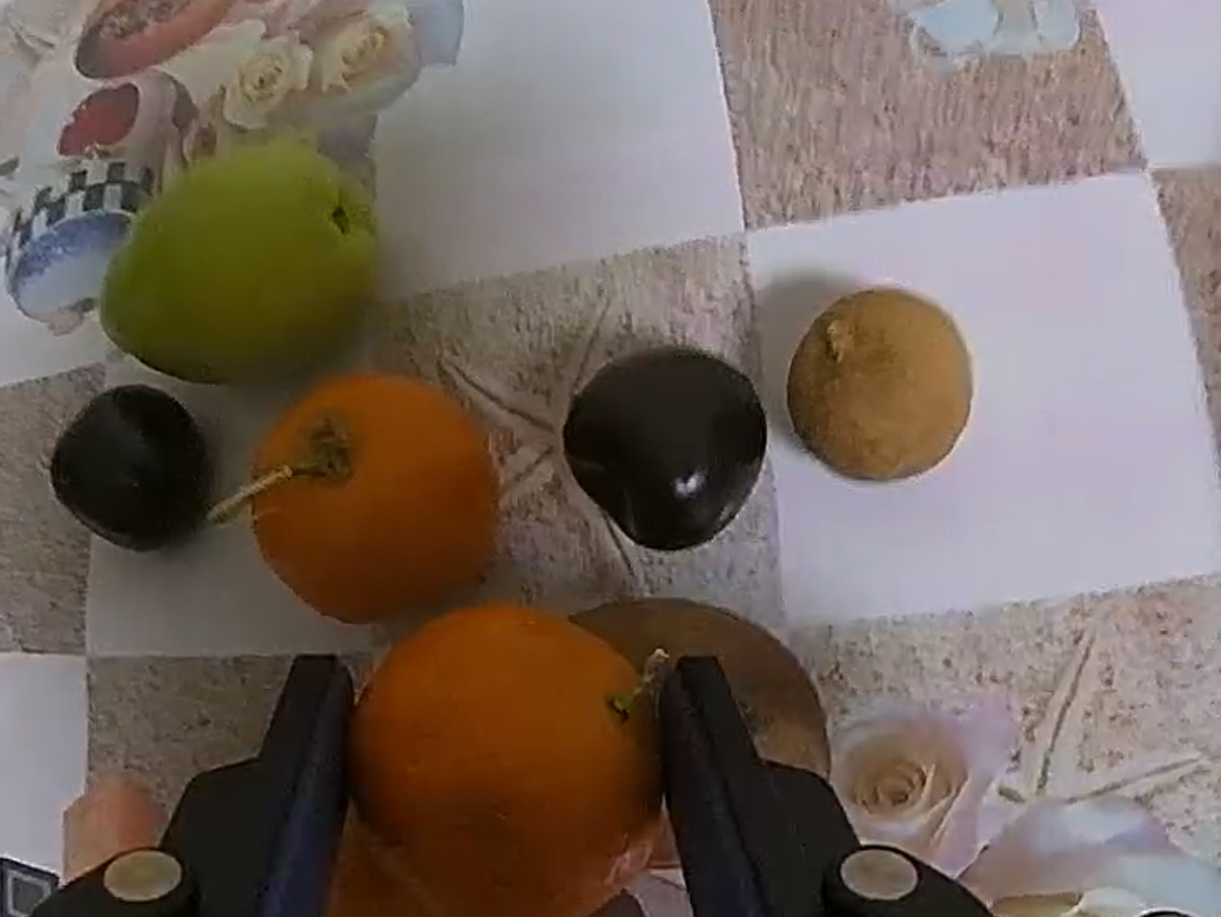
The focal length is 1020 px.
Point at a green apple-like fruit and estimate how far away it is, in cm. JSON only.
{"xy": [247, 275], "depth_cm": 15.2}
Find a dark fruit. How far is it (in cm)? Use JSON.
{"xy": [662, 431], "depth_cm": 12.9}
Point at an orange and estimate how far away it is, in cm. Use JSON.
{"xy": [504, 733], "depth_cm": 10.6}
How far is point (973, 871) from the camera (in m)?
0.116
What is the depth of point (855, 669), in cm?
13.0
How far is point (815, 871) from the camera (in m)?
0.079
